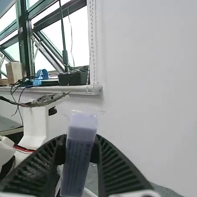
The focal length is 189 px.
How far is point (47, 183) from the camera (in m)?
0.085
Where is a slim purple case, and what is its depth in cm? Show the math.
Location: (77, 167)
Edges: (65, 152), (90, 157)
Apparent size = sqrt((90 - 65)^2 + (157 - 152)^2) = 25 px
Physical size: about 1.6 cm
Depth = focal length * physical size / apparent size = 189 * 1.6 / 25 = 12.1 cm
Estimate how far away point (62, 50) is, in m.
1.224
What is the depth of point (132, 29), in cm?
57.9
